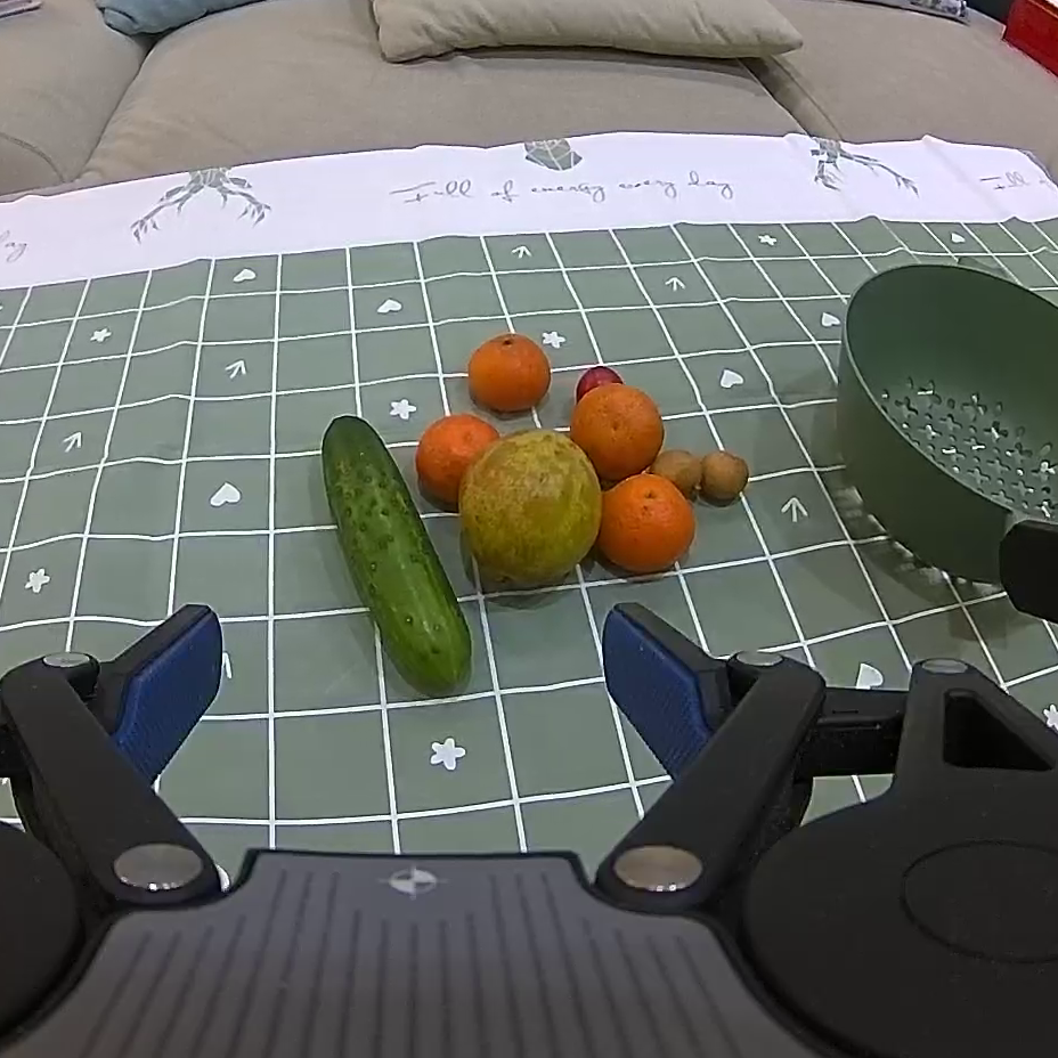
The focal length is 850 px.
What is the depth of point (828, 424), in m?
0.444
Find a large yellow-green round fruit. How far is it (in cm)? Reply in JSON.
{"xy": [530, 506], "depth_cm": 34.7}
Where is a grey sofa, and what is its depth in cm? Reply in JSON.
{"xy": [483, 105], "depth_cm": 75.6}
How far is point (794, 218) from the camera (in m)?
0.610
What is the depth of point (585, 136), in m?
0.712
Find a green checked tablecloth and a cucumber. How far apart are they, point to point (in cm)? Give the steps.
Green checked tablecloth: at (9, 455), depth ≈ 45.5 cm
Cucumber: at (393, 552), depth ≈ 35.7 cm
Offset across the image ≈ 22.8 cm
Depth offset = 45.5 − 35.7 = 9.8 cm
Straight-line distance = √(offset across the image² + depth offset²) = √(22.8² + 9.8²) = 24.8 cm
